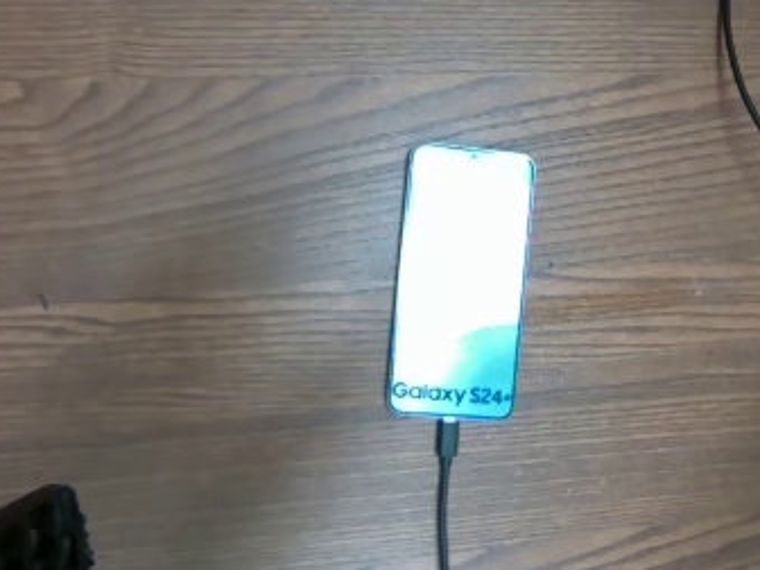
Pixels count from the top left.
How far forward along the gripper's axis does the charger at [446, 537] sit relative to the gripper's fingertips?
Looks like 24.8 cm.
